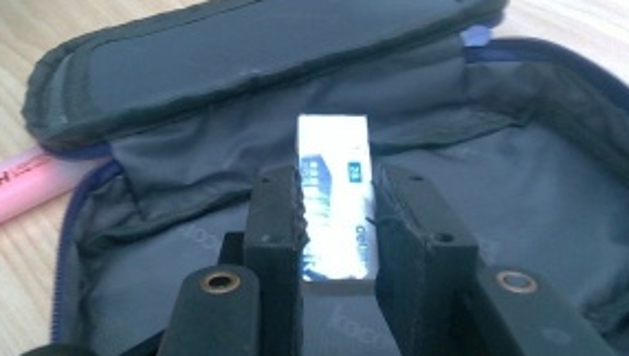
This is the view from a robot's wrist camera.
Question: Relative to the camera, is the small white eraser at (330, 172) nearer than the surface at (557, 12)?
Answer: yes

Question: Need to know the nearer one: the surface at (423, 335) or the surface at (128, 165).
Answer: the surface at (423, 335)

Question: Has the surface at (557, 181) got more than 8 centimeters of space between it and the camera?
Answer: yes

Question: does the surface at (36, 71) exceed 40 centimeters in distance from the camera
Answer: no

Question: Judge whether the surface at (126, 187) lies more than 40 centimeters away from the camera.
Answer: no

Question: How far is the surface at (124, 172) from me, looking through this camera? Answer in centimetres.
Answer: ~18.4 centimeters

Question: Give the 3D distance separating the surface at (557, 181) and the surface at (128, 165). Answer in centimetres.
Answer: ~16.7 centimeters

